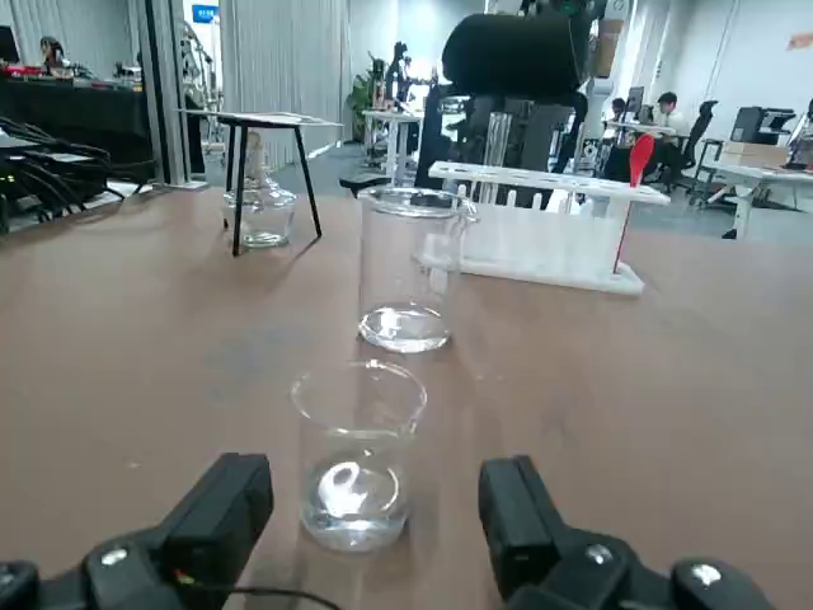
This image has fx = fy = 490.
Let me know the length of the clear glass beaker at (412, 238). 11.6 cm.
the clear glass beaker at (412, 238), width 6.6 cm.
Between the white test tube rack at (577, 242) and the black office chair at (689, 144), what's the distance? 650.9 cm.
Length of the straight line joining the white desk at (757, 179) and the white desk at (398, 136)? 350.8 cm.
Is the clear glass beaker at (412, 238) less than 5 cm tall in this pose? No.
